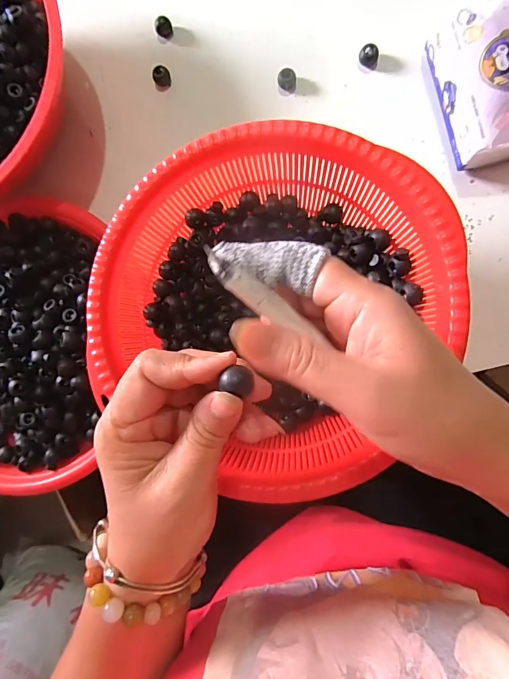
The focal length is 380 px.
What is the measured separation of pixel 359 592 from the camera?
221mm

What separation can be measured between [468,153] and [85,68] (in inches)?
13.49

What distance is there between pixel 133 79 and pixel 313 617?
43.2cm

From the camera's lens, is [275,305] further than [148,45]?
No

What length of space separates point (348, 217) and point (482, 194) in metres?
0.12

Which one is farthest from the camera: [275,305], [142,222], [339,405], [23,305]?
[23,305]

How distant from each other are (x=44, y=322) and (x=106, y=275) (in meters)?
0.09

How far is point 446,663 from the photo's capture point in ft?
0.56

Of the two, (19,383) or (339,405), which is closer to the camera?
(339,405)

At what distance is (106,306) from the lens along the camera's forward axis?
0.26m

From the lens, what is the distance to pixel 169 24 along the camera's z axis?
0.33 meters

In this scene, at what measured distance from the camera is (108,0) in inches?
13.47

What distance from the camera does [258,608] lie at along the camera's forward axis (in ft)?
0.76

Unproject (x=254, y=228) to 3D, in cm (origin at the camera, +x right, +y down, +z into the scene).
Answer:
(0.0, -8.5, 28.6)

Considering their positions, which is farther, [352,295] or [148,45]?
[148,45]

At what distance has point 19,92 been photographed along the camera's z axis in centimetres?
28.4

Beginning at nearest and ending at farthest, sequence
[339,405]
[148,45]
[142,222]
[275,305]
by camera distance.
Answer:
[339,405] < [275,305] < [142,222] < [148,45]

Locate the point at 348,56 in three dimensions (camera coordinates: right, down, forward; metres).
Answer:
(0.079, -0.239, 0.315)

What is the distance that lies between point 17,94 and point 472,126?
33.8cm

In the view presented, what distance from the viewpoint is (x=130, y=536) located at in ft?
0.58

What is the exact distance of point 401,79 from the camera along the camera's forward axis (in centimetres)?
30.9

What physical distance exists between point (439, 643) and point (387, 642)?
0.92 inches

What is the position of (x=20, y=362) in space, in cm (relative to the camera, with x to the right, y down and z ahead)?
(-19.0, 1.9, 30.7)
